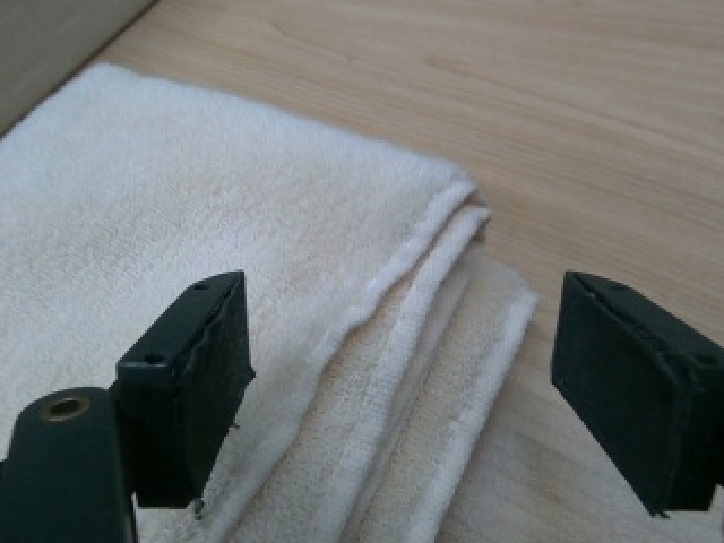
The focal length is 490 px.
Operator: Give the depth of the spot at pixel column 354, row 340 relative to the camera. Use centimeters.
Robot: 10.8
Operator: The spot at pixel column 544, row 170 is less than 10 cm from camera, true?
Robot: No.
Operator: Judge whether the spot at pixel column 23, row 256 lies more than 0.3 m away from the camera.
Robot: No.
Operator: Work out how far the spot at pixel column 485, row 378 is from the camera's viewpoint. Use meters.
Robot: 0.117
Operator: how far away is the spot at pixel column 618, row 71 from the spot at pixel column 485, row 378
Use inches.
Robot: 5.8
